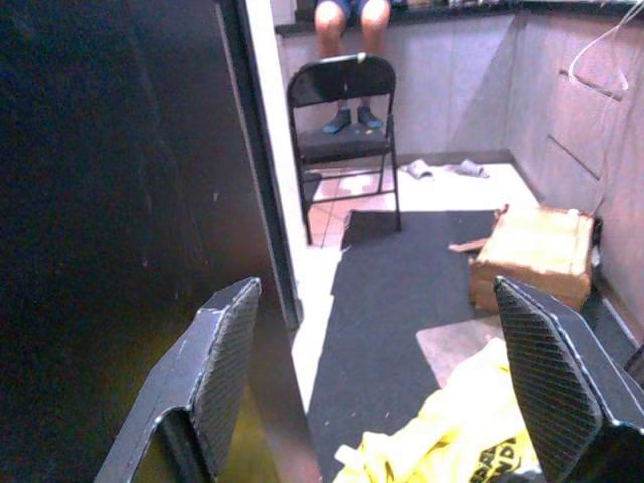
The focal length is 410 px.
**Question:** Find the distance between the surface at (627, 191) and the camera.
**Answer:** It's about 100.8 centimetres away.

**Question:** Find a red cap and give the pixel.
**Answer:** I can't find the red cap in this picture.

**Question:** Does this frame include the cardboard box? (yes/no)
**Answer:** yes

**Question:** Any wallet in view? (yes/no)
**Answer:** no

**Question:** Camera-to-surface at (553, 442) range?
**Answer:** Looks like 7.8 centimetres.

